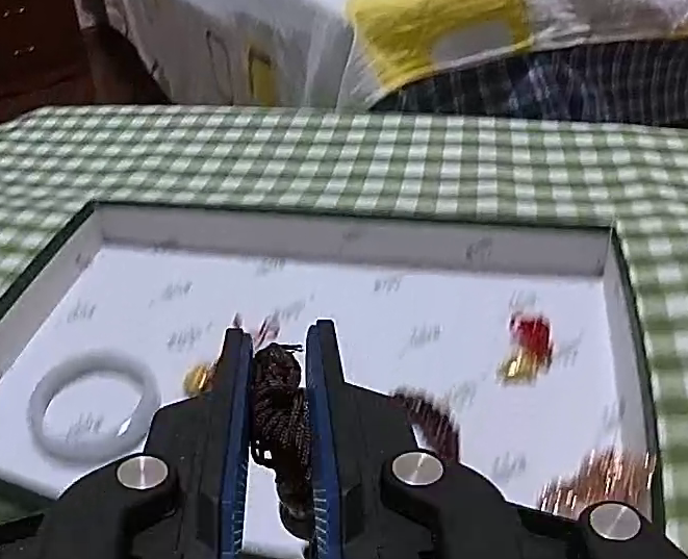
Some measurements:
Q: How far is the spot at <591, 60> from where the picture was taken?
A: Roughly 717 millimetres.
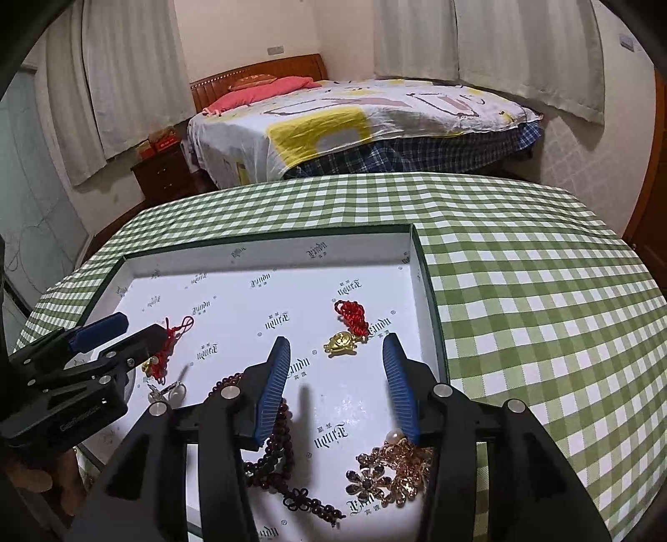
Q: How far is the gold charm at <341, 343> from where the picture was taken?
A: Roughly 158 millimetres.
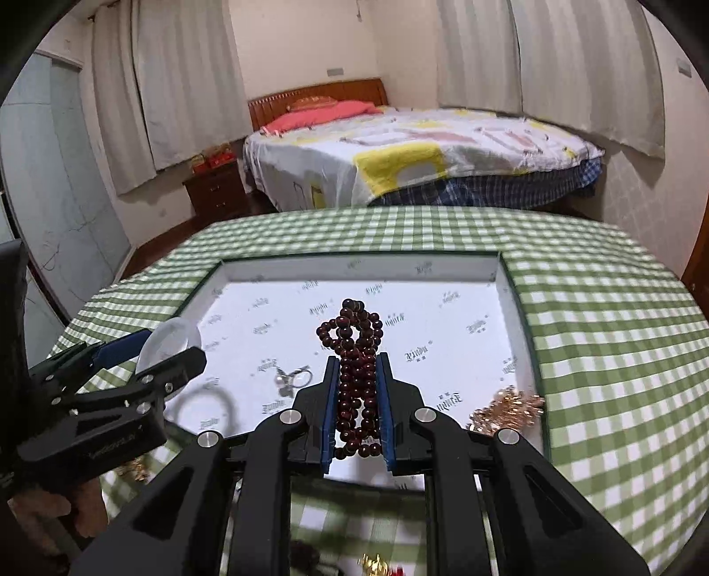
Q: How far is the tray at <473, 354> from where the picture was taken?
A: Roughly 197 millimetres.
